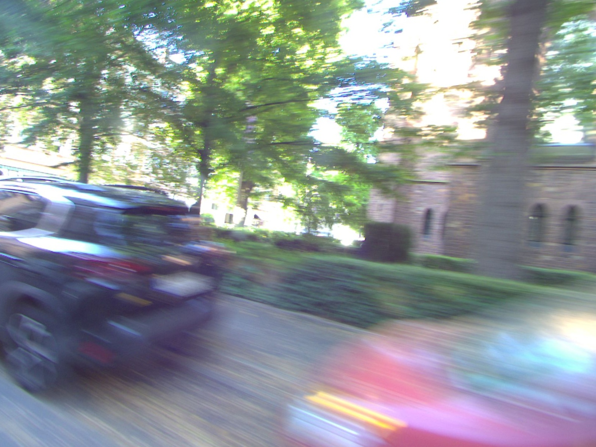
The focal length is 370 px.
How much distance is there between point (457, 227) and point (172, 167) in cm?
1264

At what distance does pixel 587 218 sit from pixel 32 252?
17.3 m

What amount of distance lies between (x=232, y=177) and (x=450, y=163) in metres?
23.0

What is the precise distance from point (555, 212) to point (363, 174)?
974 cm

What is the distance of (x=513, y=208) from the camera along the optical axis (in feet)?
18.7

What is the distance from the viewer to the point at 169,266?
10.1ft

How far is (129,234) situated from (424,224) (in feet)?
68.3

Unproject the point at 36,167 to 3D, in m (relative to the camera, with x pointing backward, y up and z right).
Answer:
(-28.13, 4.18, -20.49)

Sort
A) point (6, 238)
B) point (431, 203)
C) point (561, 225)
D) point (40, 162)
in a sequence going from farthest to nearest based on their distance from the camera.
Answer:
1. point (40, 162)
2. point (431, 203)
3. point (561, 225)
4. point (6, 238)

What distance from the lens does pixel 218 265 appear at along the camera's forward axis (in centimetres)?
388

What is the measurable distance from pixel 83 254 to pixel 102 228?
0.26 meters

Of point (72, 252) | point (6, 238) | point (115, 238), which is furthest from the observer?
point (6, 238)

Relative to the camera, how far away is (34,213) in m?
3.14

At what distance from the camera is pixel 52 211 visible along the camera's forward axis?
9.83 ft

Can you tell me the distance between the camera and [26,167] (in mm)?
27574

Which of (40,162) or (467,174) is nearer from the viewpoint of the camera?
(467,174)

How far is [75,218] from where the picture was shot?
301 centimetres

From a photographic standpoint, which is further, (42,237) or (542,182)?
(542,182)

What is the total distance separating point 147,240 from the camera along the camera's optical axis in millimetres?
3047

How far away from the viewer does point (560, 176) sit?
1479 cm

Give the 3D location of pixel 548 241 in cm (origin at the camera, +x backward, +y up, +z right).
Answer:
(-1481, -71, 980)

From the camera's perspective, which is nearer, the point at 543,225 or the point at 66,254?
the point at 66,254

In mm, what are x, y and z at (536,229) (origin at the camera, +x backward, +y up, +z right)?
(-15328, -243, 9666)
